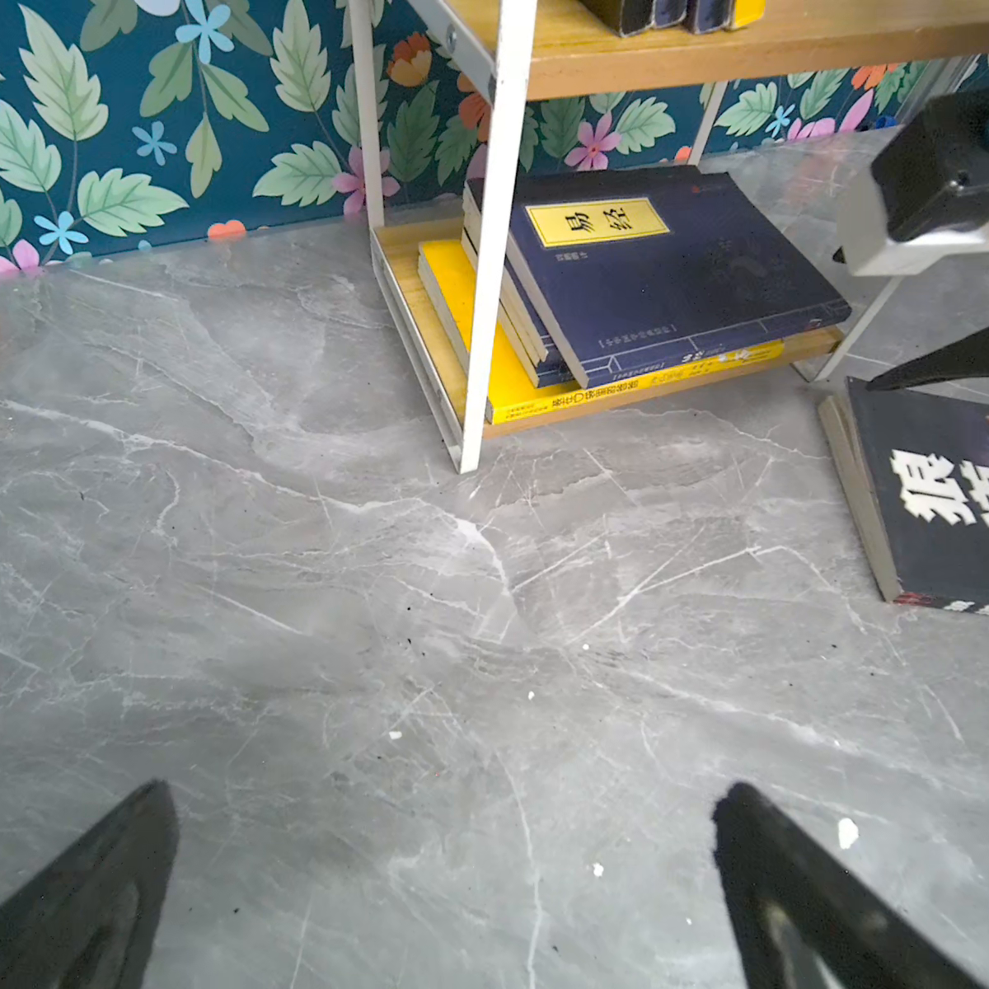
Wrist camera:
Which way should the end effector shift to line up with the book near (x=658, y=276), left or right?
right
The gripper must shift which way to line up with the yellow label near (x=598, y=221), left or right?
right
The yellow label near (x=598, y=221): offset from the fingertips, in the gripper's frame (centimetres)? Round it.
right 9, up 8, forward 32
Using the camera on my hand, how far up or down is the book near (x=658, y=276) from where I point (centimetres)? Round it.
up 5
